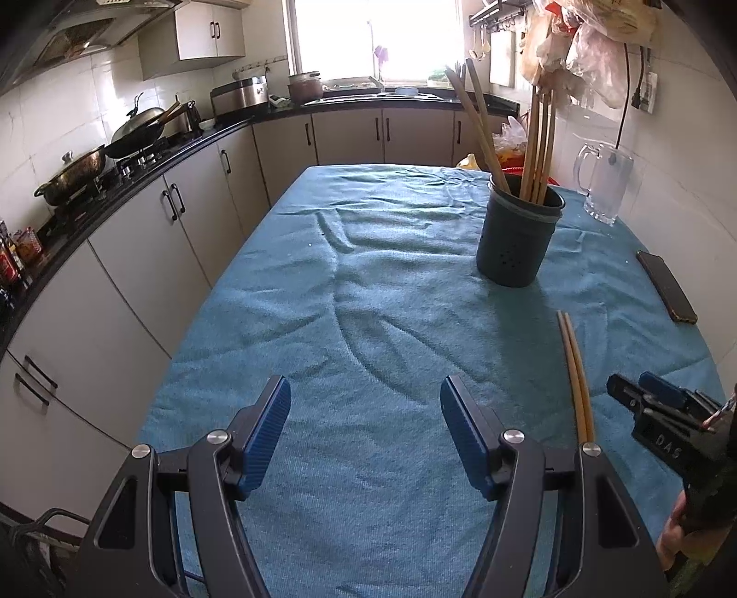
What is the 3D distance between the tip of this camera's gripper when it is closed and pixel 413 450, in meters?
0.081

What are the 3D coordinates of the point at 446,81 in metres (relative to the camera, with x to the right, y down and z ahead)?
(0.532, -1.502, 1.386)

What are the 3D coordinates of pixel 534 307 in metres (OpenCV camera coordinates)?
(0.173, 0.001, 0.257)

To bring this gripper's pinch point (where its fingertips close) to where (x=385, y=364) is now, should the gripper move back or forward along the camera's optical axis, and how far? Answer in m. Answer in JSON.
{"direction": "forward", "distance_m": 0.091}

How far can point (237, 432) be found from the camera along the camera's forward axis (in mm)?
77

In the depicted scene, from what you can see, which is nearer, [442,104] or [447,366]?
[447,366]

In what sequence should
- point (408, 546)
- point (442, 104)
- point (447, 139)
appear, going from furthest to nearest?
point (447, 139)
point (442, 104)
point (408, 546)

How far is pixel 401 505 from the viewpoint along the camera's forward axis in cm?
14.4

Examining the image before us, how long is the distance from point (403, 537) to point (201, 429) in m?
0.164

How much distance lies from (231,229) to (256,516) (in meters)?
1.373

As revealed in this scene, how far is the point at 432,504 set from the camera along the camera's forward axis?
0.470 ft

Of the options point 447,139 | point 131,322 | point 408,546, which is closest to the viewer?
point 408,546

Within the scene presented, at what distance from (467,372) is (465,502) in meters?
0.103

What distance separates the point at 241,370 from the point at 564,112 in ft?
3.970

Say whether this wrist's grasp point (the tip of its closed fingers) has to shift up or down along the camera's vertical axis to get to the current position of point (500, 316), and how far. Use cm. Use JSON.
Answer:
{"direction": "up", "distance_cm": 2.5}

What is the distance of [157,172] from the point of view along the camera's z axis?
0.709 meters

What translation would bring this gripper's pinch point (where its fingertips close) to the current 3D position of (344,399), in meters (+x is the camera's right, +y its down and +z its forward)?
(-0.016, 0.034, 0.070)

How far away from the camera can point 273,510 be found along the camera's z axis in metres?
0.141

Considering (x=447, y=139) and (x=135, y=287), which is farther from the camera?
(x=447, y=139)

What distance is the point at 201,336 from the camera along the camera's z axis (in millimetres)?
243

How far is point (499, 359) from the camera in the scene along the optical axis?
0.218 metres

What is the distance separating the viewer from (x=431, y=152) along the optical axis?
1309mm

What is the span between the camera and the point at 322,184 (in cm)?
48.2

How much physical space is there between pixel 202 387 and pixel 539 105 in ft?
1.492

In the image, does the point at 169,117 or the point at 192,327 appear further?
the point at 169,117

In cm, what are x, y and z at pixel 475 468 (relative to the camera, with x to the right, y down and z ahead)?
(3.4, 5.0, 7.3)

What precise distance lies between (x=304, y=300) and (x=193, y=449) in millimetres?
216
